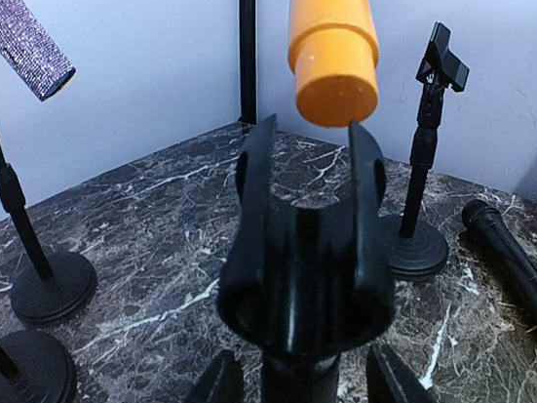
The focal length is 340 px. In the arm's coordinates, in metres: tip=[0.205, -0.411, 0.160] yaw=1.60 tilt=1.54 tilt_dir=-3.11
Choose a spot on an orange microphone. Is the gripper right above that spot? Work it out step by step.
Orange microphone: at (332, 41)
Spot straight below the gripper: below the image
Offset right in the image ≈ 0.006 m
Offset up in the image ≈ 0.040 m
Image right, in the arm's axes = (cos(yaw), sin(yaw)) = (cos(1.60), sin(1.60)) = (-0.029, 1.000)
Image up, in the arm's axes = (-sin(yaw), cos(yaw)) = (-1.000, -0.029)
Move = offset right × image right + offset up × image up = 0.006 × (-0.029, 1.000) + 0.040 × (-1.000, -0.029) = (-0.040, 0.005) m
Target = tip + move = (0.205, -0.411) + (-0.040, 0.005) = (0.165, -0.406) m
Length of the move = √((-0.040)² + 0.005²) = 0.040 m
Lined up (within 0.02 m)? 0.040 ≥ 0.02, so no
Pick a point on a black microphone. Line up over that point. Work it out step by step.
Black microphone: at (482, 220)
Spot straight below the gripper: below the image
Offset right in the image ≈ 0.221 m
Offset up in the image ≈ 0.251 m
Image right, in the arm's axes = (cos(yaw), sin(yaw)) = (cos(1.60), sin(1.60)) = (-0.029, 1.000)
Image up, in the arm's axes = (-sin(yaw), cos(yaw)) = (-1.000, -0.029)
Move = offset right × image right + offset up × image up = 0.221 × (-0.029, 1.000) + 0.251 × (-1.000, -0.029) = (-0.257, 0.214) m
Target = tip + move = (0.205, -0.411) + (-0.257, 0.214) = (-0.052, -0.197) m
Length of the move = √((-0.257)² + 0.214²) = 0.334 m
Already lined up (within 0.02 m)? 0.334 ≥ 0.02, so no
